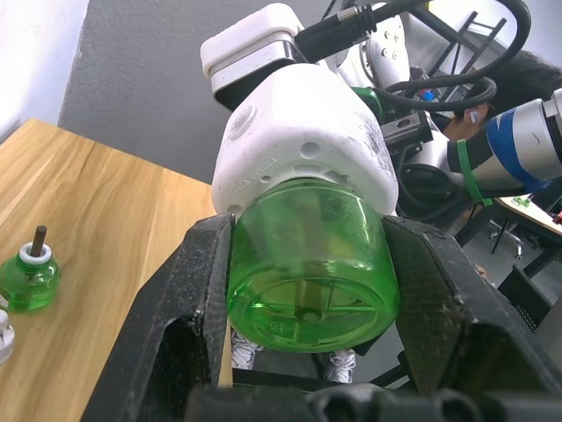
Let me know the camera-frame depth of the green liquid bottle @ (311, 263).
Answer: 8.1 cm.
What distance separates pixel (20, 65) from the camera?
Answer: 36.3 cm.
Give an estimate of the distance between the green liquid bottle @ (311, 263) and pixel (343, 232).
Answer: 1.2 cm.
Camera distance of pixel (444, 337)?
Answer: 6.6 cm.
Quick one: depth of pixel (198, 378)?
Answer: 6.7 cm.
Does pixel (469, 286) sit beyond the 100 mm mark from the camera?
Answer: Nope.
